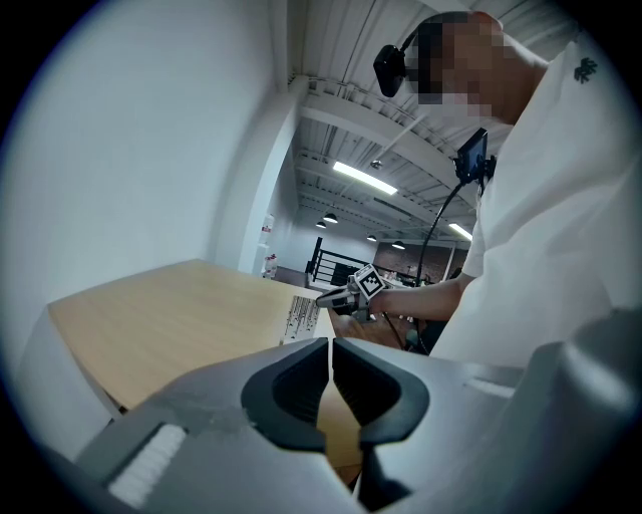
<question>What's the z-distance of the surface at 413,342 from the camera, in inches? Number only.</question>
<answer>31.8</answer>
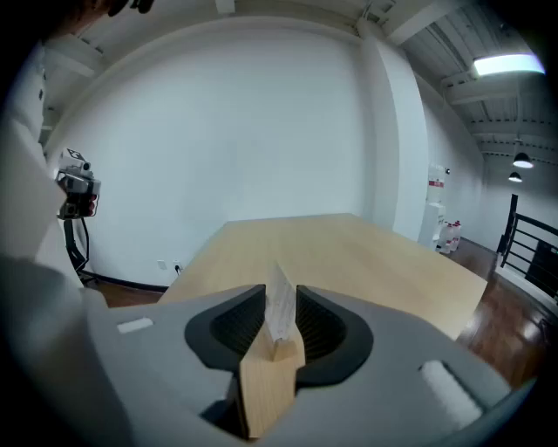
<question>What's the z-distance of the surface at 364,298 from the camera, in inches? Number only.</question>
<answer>10.4</answer>
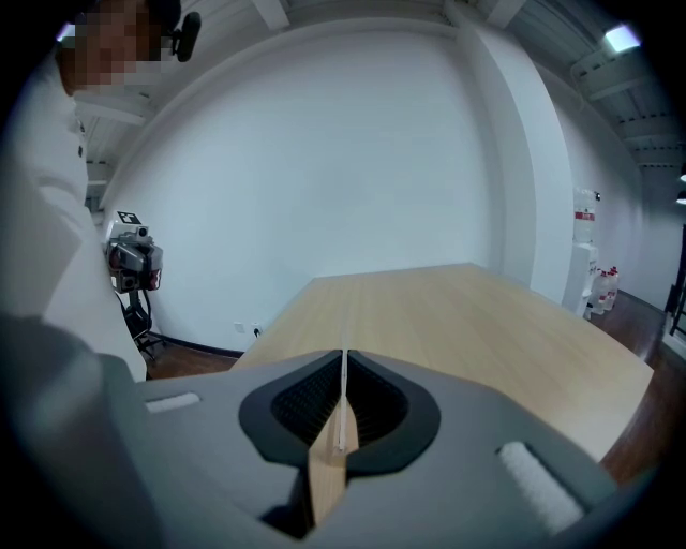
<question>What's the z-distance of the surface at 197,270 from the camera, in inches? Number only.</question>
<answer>43.7</answer>
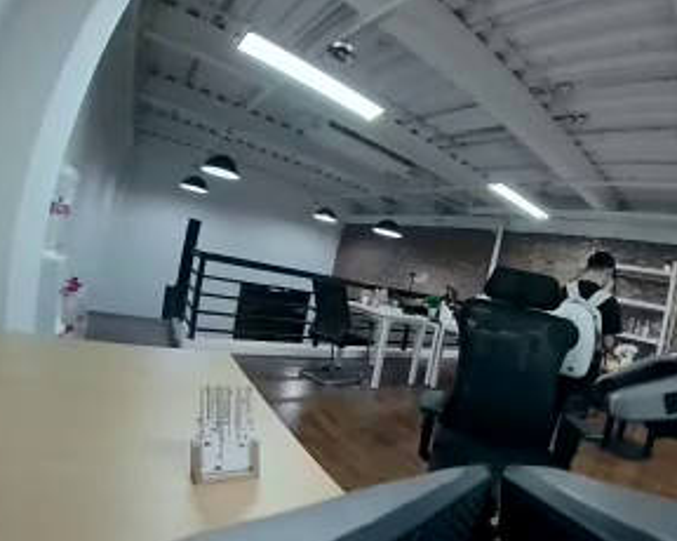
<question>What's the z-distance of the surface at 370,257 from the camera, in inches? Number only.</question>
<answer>218.9</answer>
